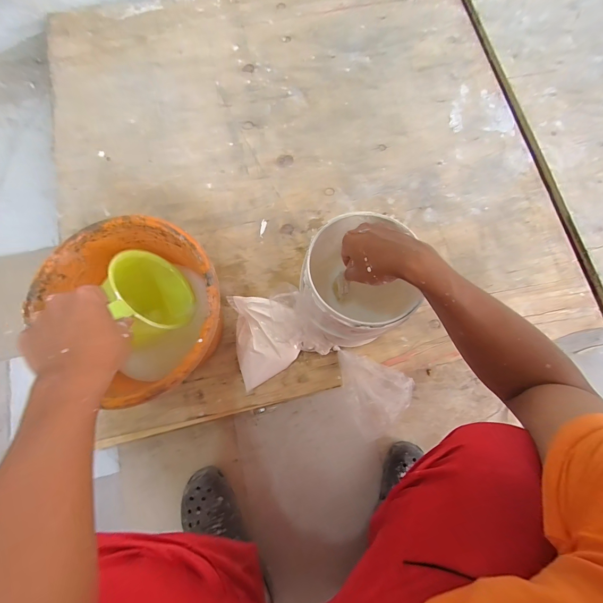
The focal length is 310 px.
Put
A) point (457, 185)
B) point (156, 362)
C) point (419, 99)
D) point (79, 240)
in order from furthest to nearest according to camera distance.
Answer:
point (419, 99)
point (457, 185)
point (156, 362)
point (79, 240)

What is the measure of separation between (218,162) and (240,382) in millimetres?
493

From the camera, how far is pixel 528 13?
0.775m

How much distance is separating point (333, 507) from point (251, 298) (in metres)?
0.452

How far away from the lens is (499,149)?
2.294 feet

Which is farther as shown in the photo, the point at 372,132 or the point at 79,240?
the point at 372,132

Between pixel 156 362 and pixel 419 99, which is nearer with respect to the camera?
pixel 156 362

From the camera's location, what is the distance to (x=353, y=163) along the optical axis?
27.43 inches

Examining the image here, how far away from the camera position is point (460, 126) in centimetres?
71.0

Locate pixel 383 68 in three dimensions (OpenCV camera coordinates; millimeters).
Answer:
(201, -569, 749)

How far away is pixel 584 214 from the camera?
0.614 m

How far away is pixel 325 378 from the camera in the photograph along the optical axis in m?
0.591

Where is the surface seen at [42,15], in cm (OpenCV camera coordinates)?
(-65.1, -71.9, 78.7)

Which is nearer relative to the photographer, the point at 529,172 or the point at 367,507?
the point at 367,507

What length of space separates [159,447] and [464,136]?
3.181ft

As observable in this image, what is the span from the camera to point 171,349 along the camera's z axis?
0.572 m

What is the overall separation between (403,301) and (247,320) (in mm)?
296

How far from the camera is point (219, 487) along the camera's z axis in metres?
0.585

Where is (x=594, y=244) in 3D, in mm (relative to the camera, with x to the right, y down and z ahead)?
(587, -113, 603)

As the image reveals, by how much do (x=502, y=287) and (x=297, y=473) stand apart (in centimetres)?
56.3

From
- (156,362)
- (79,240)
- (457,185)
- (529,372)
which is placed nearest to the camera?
(529,372)

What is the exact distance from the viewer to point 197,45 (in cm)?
77.5

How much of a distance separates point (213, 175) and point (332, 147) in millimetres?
278
